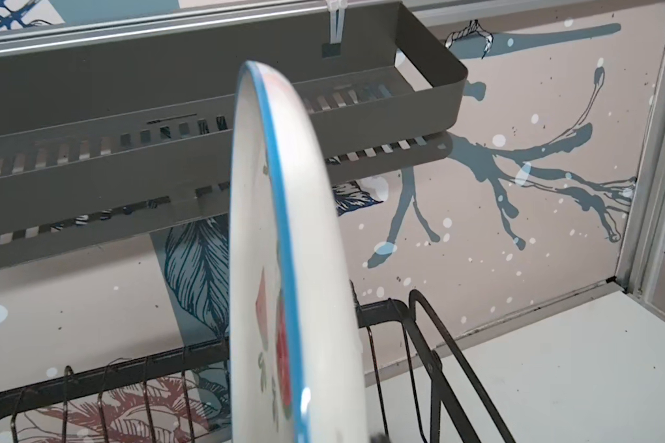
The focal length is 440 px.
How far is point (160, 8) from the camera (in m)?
0.369
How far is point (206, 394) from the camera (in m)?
0.528
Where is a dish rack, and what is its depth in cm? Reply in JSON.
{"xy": [118, 170], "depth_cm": 23.8}
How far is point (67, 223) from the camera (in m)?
0.268
